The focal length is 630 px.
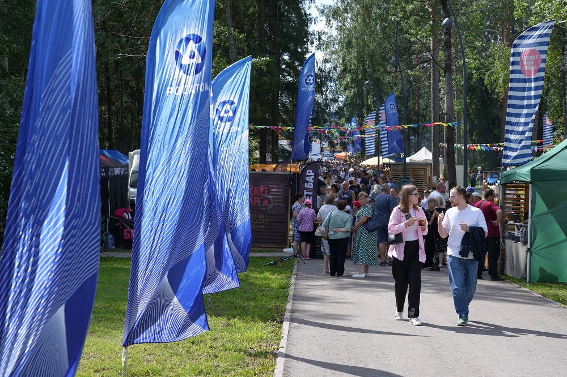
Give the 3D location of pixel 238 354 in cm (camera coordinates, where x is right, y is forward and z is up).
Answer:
(-50, 695, -183)

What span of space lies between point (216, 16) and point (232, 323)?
24.0 metres

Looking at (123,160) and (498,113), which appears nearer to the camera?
(123,160)

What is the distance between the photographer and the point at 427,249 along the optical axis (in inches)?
558

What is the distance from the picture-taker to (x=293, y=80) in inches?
1323

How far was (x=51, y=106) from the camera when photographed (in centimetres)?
344

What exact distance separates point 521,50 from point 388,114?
15587mm

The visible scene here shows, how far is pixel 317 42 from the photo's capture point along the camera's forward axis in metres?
35.1

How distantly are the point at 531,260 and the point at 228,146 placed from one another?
6097 mm

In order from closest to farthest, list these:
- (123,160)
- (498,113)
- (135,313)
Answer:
(135,313)
(123,160)
(498,113)

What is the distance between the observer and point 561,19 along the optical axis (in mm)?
24312

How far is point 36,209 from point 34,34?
949 millimetres

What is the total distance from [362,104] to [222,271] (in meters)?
37.1

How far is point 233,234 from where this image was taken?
9617mm

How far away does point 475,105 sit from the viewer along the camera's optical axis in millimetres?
51594

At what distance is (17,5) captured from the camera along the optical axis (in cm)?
1677

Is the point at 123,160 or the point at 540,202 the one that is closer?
the point at 540,202

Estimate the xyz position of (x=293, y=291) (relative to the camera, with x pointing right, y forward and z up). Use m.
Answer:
(0.19, 11.21, -1.83)

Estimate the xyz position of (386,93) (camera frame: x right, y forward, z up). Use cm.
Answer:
(809, 4919, 743)

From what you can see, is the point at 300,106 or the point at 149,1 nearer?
the point at 300,106

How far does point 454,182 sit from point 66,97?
21566 millimetres

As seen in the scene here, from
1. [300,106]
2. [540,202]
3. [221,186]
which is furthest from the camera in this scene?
[300,106]

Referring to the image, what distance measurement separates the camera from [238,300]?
33.7ft
